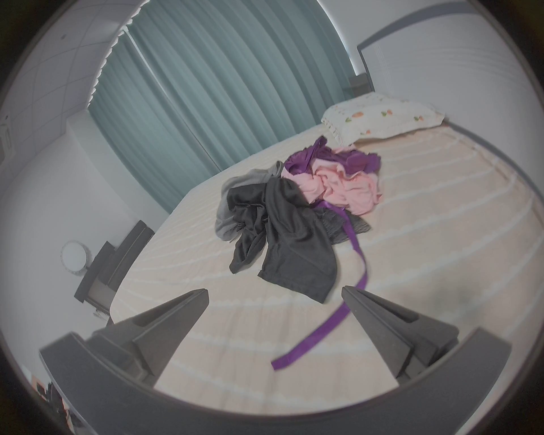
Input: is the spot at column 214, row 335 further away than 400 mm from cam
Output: No
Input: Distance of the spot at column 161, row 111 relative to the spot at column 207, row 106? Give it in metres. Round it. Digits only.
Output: 0.65
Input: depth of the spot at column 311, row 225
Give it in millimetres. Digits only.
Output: 296
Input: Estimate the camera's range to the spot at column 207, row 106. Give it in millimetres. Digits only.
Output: 1194
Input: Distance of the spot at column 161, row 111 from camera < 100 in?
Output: Yes
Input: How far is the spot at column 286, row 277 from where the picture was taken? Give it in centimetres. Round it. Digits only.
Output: 25
